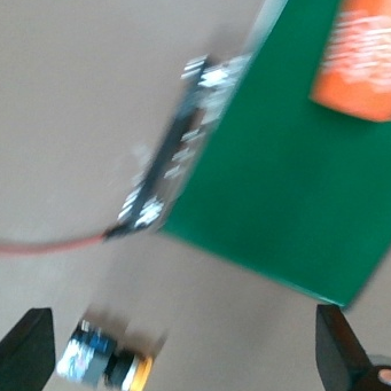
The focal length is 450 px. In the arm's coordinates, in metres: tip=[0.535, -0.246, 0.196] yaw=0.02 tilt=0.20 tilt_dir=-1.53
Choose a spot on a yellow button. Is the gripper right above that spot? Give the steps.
Yellow button: pixel (108, 362)
Where the gripper would land: (199, 183)
Error right in the image ≈ -0.086 m
Error up in the image ≈ -0.183 m
Image right, in the arm's axes = (cos(yaw), sin(yaw)) = (cos(0.02), sin(0.02)) = (1.000, 0.020)
Image up, in the arm's axes = (-sin(yaw), cos(yaw)) = (-0.020, 1.000)
Move = error right * image right + error up * image up = -0.086 * (1.000, 0.020) + (-0.183) * (-0.020, 1.000) = (-0.082, -0.185) m
Target = tip + move = (0.535, -0.246) + (-0.082, -0.185) = (0.453, -0.431) m
Distance to move = sqrt((-0.082)^2 + (-0.185)^2) = 0.202 m
Lined up (within 0.02 m)? 0.202 >= 0.02, so no
